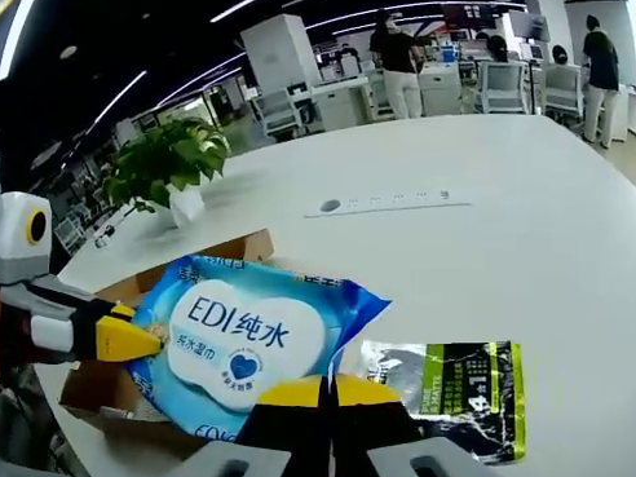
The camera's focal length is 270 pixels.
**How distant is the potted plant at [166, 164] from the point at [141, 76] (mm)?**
around 5633 millimetres

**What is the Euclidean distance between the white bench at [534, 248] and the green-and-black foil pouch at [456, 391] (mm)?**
around 222 millimetres

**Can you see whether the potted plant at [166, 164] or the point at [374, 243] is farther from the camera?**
the potted plant at [166, 164]

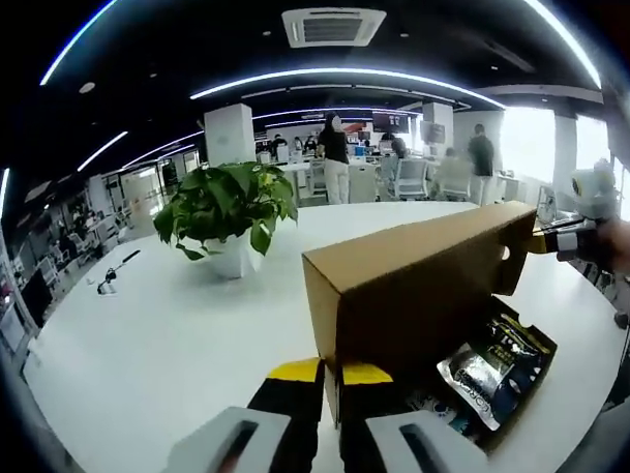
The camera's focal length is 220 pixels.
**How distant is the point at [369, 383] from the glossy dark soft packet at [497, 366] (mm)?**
around 239 millimetres

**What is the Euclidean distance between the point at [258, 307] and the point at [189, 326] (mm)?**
around 164 millimetres

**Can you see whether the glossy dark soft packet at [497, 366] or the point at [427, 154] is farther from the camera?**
the point at [427, 154]

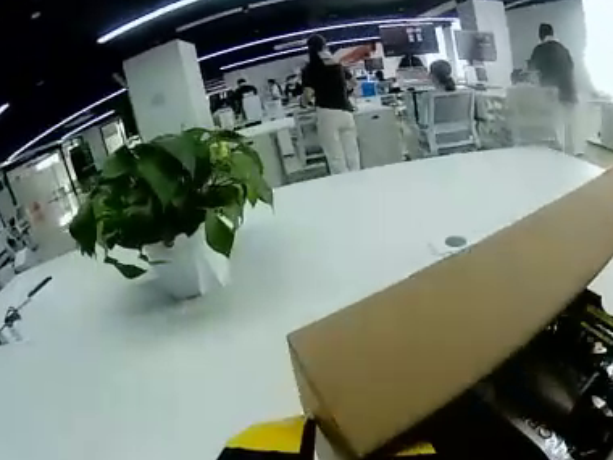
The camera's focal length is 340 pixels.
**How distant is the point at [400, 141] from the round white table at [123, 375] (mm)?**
around 3013 millimetres

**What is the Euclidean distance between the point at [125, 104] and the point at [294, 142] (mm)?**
around 3732 millimetres

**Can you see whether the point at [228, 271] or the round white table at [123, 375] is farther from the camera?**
the point at [228, 271]

